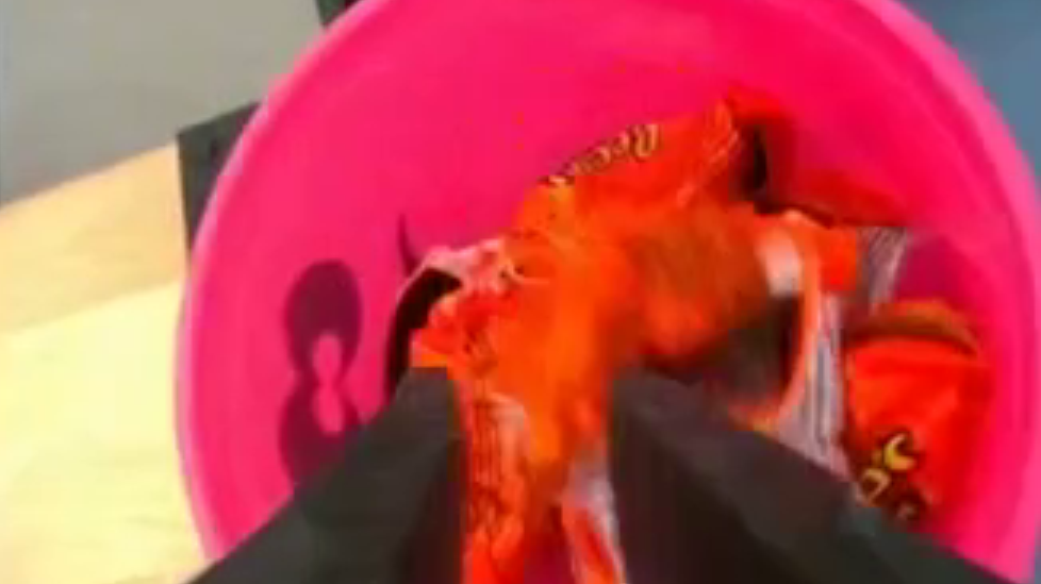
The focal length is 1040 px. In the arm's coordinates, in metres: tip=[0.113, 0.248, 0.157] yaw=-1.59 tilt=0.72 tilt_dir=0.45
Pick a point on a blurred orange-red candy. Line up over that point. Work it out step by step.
Blurred orange-red candy: pixel (662, 304)
Going straight down, the gripper lands at: (723, 494)
Error right in the image: about 0.002 m
Error up in the image: about 0.029 m
Image right, in the arm's axes = (cos(yaw), sin(yaw)) = (cos(-1.59), sin(-1.59)) = (-0.019, -1.000)
Image up, in the arm's axes = (-sin(yaw), cos(yaw)) = (1.000, -0.019)
Move = error right * image right + error up * image up = 0.002 * (-0.019, -1.000) + 0.029 * (1.000, -0.019) = (0.029, -0.003) m
New position = tip + move = (0.113, 0.248) + (0.029, -0.003) = (0.142, 0.245) m
Distance to move = sqrt(0.029^2 + (-0.003)^2) = 0.029 m
Lined up to begin with (within 0.02 m)? 0.029 >= 0.02, so no
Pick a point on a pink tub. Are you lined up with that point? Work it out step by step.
Pink tub: pixel (359, 272)
Going straight down, the gripper lands at: (723, 494)
Error right in the image: about -0.066 m
Error up in the image: about 0.047 m
Image right, in the arm's axes = (cos(yaw), sin(yaw)) = (cos(-1.59), sin(-1.59)) = (-0.019, -1.000)
Image up, in the arm's axes = (-sin(yaw), cos(yaw)) = (1.000, -0.019)
Move = error right * image right + error up * image up = -0.066 * (-0.019, -1.000) + 0.047 * (1.000, -0.019) = (0.048, 0.065) m
New position = tip + move = (0.113, 0.248) + (0.048, 0.065) = (0.161, 0.313) m
Distance to move = sqrt(0.048^2 + 0.065^2) = 0.081 m
Lined up (within 0.02 m)? 0.081 >= 0.02, so no
